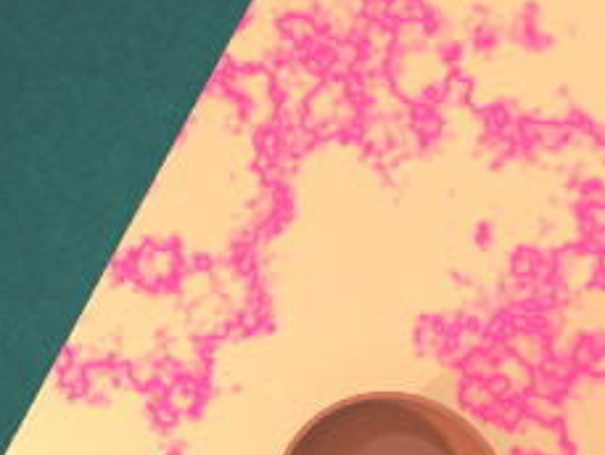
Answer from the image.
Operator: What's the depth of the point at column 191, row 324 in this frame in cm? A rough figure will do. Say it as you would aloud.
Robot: Thirty-six centimetres.
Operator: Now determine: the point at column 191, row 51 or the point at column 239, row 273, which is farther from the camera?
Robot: The point at column 191, row 51.
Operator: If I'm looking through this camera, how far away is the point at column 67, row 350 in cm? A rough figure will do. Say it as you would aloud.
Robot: Thirty-eight centimetres.
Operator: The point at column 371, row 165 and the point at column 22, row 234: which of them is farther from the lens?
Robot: The point at column 22, row 234.
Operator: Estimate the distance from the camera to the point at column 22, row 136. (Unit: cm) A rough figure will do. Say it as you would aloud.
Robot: One hundred twenty-two centimetres.
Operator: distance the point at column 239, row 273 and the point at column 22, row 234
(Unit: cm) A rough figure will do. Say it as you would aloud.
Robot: Ninety-five centimetres.
